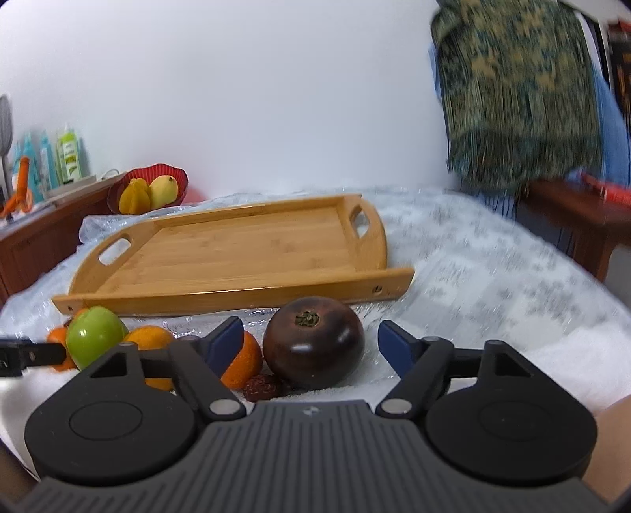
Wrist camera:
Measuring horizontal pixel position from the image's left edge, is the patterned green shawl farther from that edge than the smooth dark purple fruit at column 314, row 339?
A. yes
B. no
A. yes
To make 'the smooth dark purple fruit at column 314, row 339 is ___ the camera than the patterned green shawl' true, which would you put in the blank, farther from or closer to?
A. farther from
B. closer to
B. closer to
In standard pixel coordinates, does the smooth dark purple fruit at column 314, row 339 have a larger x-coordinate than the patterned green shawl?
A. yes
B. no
B. no
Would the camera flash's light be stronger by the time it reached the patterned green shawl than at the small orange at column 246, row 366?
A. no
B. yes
A. no
